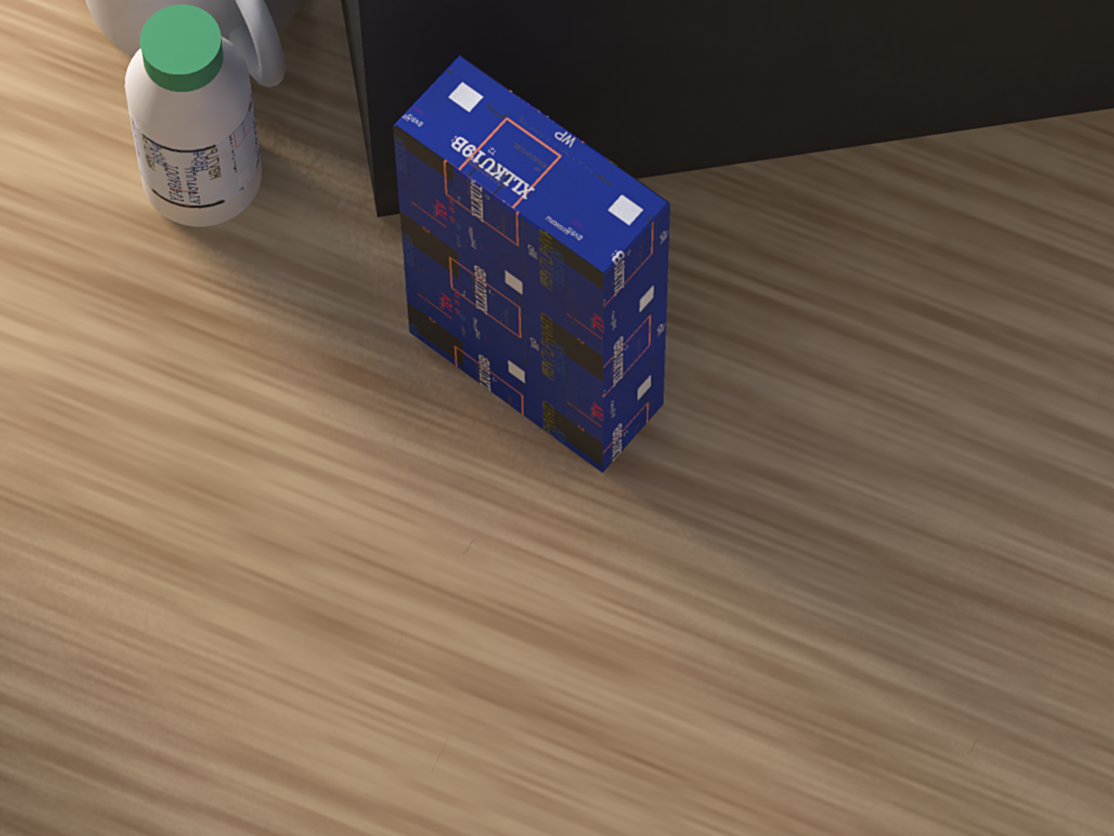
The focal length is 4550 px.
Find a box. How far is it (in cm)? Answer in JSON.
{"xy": [533, 262], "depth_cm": 160.5}
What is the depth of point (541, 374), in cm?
168.1
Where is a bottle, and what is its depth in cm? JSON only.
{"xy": [192, 119], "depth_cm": 169.5}
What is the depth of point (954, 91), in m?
1.750
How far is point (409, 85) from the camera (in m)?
1.678
